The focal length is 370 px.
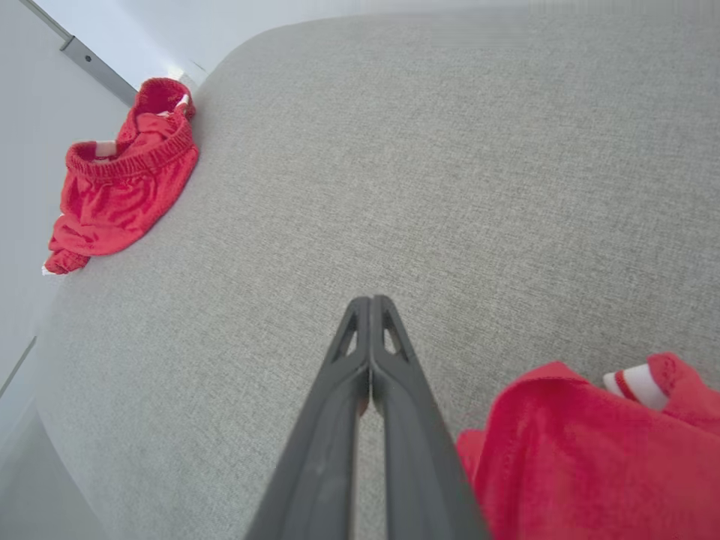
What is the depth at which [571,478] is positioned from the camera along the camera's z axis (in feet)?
0.325

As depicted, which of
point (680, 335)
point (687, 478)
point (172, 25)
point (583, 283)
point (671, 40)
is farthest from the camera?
point (172, 25)

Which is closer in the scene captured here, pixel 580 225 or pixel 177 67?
pixel 580 225

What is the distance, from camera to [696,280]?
12.9cm

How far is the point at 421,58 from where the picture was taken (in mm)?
270

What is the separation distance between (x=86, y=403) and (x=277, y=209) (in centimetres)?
22.7

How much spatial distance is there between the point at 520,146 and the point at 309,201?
5.15 inches

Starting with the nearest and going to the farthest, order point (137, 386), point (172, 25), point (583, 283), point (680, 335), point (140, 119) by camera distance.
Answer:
1. point (680, 335)
2. point (583, 283)
3. point (137, 386)
4. point (140, 119)
5. point (172, 25)

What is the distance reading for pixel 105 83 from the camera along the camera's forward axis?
2.882 ft

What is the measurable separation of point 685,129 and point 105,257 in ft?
1.469

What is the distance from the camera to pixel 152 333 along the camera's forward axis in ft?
0.906

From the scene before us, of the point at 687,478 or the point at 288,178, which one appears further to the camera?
the point at 288,178

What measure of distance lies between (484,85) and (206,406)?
257mm

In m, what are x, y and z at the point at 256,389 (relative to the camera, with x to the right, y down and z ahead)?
(-0.058, 0.067, 0.205)

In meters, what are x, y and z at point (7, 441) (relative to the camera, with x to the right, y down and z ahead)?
(-0.899, 0.436, 0.922)

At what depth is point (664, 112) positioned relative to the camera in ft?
0.547

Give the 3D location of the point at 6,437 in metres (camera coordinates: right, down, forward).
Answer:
(-0.903, 0.426, 0.924)

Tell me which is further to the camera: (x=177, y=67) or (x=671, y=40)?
(x=177, y=67)

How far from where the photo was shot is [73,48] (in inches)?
32.12

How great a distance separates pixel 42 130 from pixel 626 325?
3.584 feet

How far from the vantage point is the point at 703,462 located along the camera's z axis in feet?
0.274

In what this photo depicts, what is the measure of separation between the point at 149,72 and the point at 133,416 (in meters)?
1.025

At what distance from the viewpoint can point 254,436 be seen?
0.195m
